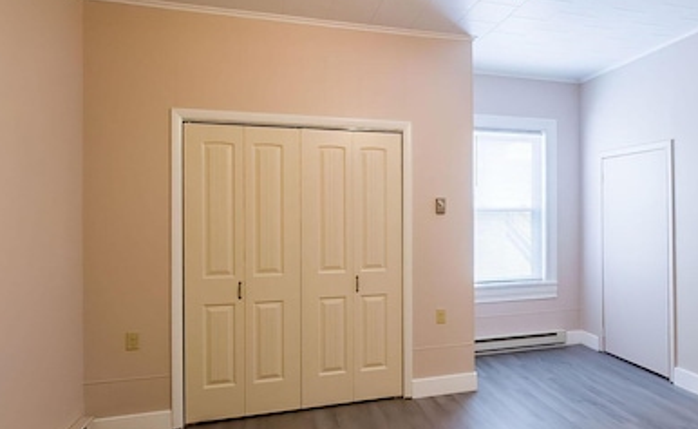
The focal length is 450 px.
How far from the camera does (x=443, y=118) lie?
12.0 feet

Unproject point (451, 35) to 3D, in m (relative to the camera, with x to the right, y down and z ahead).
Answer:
(0.87, -1.48, 3.65)

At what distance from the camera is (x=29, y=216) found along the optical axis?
8.73 ft

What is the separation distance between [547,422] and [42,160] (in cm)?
349

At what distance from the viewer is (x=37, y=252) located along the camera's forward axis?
2724 millimetres

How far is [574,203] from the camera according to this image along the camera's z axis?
4.69 m

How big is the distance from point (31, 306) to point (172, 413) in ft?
3.91

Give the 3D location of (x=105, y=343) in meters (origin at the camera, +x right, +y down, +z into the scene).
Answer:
(-1.54, 0.84, 3.31)

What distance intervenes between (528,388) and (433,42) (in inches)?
117

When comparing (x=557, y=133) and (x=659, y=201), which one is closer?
(x=659, y=201)

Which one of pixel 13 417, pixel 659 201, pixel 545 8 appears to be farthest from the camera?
pixel 659 201

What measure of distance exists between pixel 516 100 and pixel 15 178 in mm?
4145

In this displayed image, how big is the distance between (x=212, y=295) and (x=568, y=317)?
3627mm

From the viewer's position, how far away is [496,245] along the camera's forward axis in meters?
4.67

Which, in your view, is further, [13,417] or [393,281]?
[393,281]

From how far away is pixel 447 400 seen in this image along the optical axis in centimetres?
347

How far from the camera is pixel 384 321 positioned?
359 cm

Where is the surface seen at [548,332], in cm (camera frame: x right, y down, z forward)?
(219, 127, 460)

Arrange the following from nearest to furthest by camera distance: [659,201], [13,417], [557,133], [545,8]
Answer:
[13,417]
[545,8]
[659,201]
[557,133]

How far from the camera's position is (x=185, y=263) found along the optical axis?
339 cm

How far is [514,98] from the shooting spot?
4641mm

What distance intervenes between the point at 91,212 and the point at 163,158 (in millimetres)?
561

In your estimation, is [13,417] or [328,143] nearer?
[13,417]
